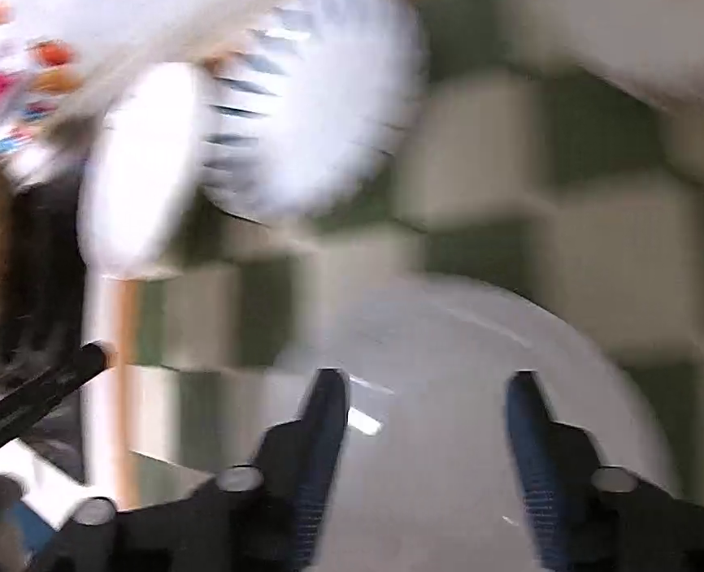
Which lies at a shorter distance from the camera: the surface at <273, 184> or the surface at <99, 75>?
surface at <273, 184>

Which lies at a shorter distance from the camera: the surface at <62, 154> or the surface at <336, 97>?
surface at <336, 97>

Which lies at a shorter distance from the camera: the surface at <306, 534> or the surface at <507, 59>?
surface at <306, 534>

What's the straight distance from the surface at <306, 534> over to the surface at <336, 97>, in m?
0.277

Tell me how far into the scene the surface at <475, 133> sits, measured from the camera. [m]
0.245

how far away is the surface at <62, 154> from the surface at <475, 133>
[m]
0.610

